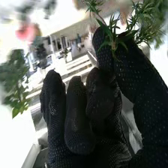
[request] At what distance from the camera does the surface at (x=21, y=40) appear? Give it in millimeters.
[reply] Approximately 217 mm.
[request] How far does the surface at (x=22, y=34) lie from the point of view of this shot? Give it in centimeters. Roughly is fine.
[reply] Approximately 22 cm.
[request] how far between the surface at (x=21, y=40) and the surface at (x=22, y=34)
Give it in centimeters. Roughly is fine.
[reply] Approximately 1 cm.
